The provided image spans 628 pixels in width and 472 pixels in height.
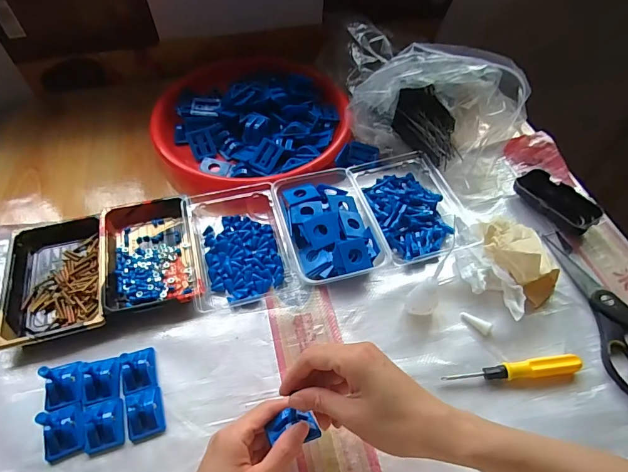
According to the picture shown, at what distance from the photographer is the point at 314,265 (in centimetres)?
48.3

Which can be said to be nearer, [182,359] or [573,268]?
[182,359]

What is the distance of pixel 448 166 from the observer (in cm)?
57.6

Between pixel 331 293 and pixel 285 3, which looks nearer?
pixel 331 293

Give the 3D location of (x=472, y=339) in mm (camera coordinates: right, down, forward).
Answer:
(176, 116, 435)

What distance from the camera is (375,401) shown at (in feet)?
0.943

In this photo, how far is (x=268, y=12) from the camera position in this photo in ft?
2.412

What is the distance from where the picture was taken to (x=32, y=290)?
0.475 m

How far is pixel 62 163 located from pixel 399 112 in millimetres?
517

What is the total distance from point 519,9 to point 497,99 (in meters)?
1.000

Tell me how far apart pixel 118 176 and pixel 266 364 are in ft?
1.246

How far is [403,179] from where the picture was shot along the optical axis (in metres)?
0.581

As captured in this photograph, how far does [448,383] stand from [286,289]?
0.679 ft

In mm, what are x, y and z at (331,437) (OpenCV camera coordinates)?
(17, 193, 372)

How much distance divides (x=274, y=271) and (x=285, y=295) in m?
0.034

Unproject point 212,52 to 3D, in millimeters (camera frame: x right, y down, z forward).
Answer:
(-174, -315, 706)

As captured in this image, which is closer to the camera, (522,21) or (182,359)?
(182,359)

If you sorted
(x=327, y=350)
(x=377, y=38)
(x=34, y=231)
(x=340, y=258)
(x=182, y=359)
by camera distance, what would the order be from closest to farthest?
(x=327, y=350) → (x=182, y=359) → (x=340, y=258) → (x=34, y=231) → (x=377, y=38)

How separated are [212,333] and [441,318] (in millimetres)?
261

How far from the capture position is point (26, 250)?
1.644 ft

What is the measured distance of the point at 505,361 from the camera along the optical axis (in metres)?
0.414

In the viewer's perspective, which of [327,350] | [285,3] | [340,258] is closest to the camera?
[327,350]

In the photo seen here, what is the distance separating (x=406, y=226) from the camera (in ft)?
1.704
